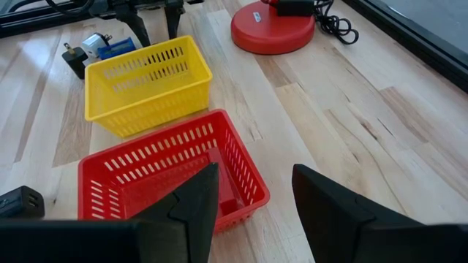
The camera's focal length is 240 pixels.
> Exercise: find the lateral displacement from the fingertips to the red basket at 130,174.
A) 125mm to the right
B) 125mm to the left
B
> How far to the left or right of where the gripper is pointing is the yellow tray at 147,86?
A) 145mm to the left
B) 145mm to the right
A
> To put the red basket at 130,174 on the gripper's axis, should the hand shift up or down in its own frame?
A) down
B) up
A
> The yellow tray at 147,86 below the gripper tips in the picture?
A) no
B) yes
A
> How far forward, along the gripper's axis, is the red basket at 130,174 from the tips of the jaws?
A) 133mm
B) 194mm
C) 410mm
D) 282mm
A
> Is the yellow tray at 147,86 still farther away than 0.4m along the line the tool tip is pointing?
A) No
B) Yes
A
